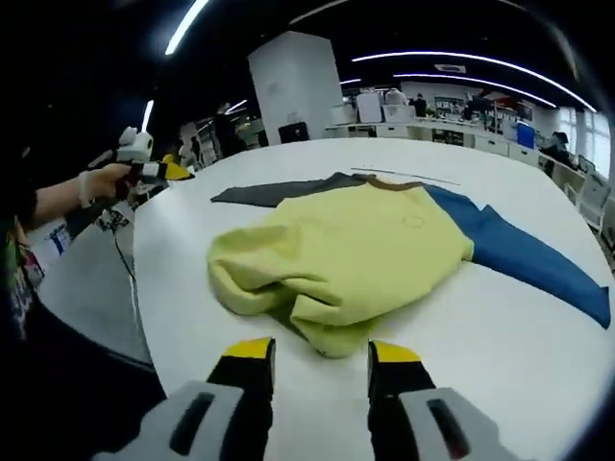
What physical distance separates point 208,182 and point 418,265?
35.77 inches

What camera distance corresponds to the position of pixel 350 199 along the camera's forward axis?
1.126 feet

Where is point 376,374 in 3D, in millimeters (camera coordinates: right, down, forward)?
(26, 56, 74)

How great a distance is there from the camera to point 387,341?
5.42 inches

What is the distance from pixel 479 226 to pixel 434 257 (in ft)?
0.390

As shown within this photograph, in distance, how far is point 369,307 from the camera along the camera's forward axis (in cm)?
12.9

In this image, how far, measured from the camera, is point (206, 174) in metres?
1.068

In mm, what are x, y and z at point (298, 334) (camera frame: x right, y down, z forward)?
(-16, 74, 157)

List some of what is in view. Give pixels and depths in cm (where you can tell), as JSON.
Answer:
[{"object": "brownish collar", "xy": [392, 185], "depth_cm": 34.9}, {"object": "big white table", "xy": [538, 355]}]

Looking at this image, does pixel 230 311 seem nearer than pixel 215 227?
Yes

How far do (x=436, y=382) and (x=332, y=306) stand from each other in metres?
0.097

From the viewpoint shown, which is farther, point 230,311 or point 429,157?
point 429,157

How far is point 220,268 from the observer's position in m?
0.199

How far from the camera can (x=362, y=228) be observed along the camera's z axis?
263 mm

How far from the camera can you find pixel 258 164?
32.70 inches

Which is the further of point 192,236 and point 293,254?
point 192,236

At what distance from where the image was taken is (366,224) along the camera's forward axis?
0.886 feet

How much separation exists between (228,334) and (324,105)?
324.0 centimetres
